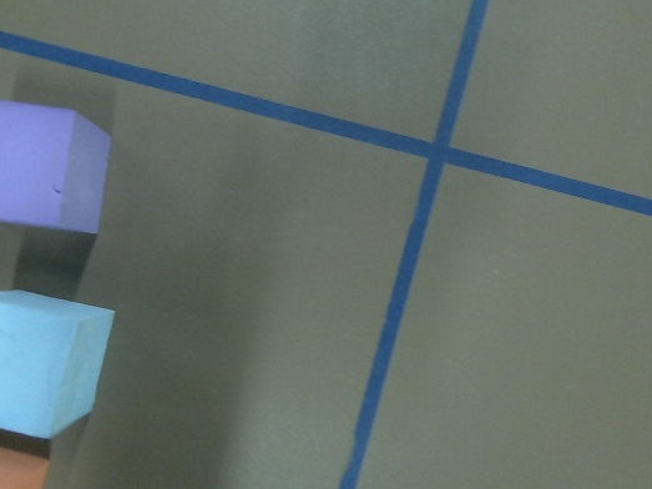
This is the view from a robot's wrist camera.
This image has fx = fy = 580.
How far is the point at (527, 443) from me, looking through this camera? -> 36.5 cm
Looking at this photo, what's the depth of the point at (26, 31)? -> 35.4 cm
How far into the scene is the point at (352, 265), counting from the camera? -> 36.2 cm
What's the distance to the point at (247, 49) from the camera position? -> 36.2 cm
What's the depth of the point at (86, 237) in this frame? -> 35.1 cm
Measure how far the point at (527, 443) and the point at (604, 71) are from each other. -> 24.3 cm
